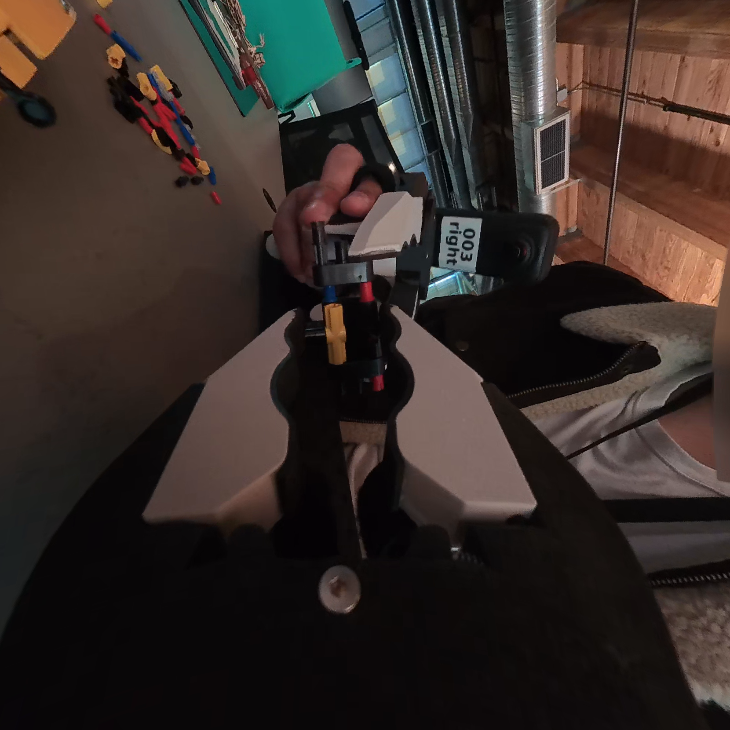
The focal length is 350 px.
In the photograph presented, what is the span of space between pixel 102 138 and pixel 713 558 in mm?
438

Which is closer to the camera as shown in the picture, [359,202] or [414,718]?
[414,718]

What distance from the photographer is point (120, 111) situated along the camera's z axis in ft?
0.64

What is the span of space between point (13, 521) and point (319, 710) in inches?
3.63

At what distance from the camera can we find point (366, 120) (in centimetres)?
119.6

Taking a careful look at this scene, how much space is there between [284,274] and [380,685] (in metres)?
0.32

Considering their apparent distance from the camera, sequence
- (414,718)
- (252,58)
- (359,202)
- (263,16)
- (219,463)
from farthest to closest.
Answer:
(263,16), (252,58), (359,202), (219,463), (414,718)

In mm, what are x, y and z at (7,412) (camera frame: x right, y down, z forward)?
(-97, 12, 92)

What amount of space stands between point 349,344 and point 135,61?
28.6 cm

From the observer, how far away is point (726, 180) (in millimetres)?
2792

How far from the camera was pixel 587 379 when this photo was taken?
0.34 metres

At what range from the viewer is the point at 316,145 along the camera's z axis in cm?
117.5

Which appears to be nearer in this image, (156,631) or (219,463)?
(156,631)

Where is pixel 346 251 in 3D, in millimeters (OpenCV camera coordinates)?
(-8, -45, 136)

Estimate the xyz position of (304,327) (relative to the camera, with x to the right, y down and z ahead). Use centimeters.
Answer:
(-2.3, -1.5, 13.2)

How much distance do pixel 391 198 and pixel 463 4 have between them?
19.708ft

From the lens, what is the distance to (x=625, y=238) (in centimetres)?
409.8

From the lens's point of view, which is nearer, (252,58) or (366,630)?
(366,630)

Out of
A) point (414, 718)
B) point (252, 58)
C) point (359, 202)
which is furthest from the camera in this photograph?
point (252, 58)

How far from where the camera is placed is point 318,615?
0.161 feet

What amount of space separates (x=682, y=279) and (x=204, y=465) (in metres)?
4.85

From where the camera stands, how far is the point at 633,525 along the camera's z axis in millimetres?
292

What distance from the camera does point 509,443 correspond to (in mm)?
80
